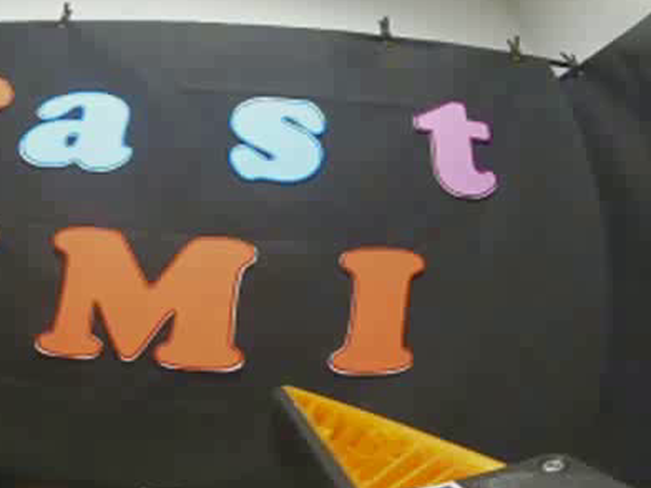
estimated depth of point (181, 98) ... 100.0 cm
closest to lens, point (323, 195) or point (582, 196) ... point (323, 195)
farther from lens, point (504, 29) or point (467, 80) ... point (504, 29)
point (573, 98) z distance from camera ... 128.9 cm
